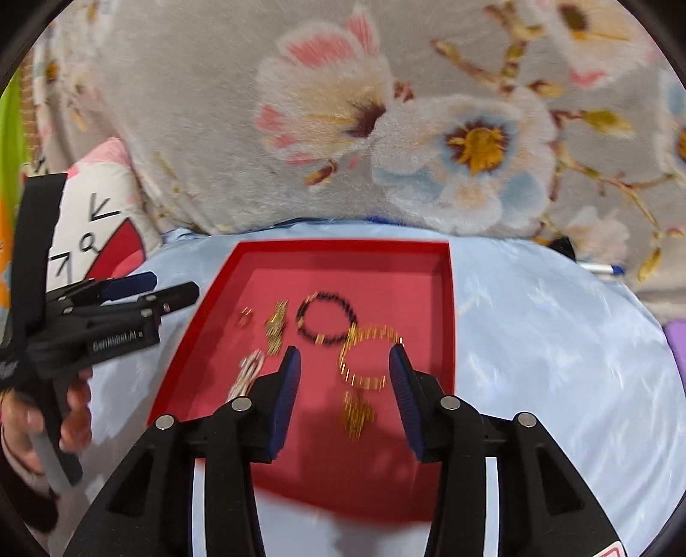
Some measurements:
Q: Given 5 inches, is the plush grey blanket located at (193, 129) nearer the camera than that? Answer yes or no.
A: no
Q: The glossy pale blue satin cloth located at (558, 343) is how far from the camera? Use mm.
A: 201 millimetres
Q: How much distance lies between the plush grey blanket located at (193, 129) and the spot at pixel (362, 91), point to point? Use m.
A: 0.249 metres
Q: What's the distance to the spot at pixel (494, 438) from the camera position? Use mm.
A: 63 millimetres
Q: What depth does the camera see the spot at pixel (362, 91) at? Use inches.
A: 8.4 inches
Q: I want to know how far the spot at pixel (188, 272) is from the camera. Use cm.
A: 37.1 centimetres
